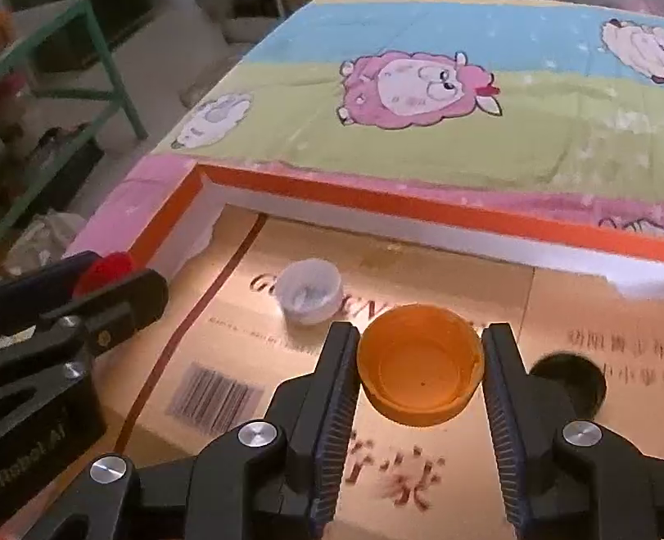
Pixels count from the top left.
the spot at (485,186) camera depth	10.4 in.
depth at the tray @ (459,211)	8.5 in.
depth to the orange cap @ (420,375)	4.9 in.
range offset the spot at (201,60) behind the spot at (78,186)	15.4 in.
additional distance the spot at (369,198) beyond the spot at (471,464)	2.5 in.
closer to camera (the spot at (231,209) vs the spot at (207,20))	The spot at (231,209).
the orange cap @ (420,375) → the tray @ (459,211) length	4.4 in.
